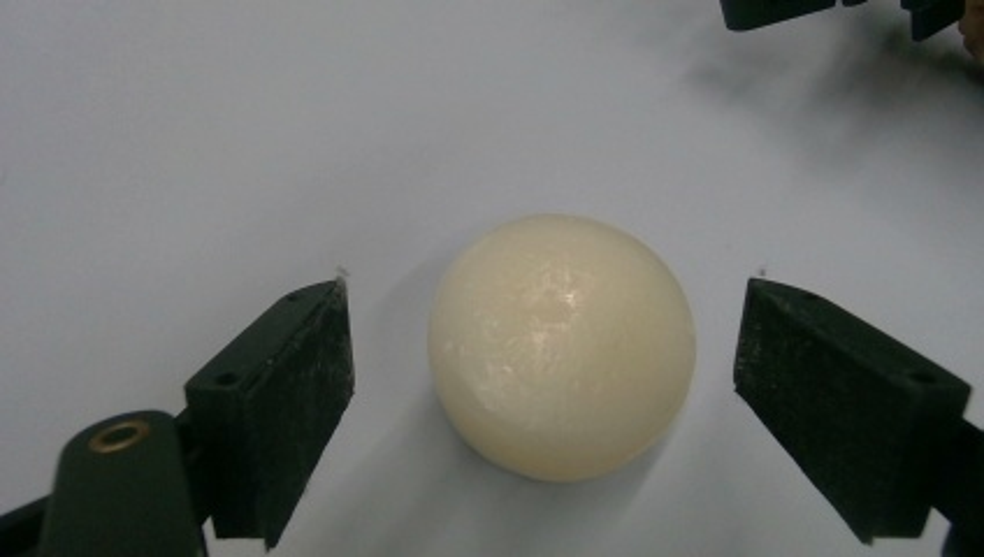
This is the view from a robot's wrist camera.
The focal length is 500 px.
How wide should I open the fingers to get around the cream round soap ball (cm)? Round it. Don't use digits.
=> six centimetres
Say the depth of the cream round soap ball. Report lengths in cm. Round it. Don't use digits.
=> eleven centimetres
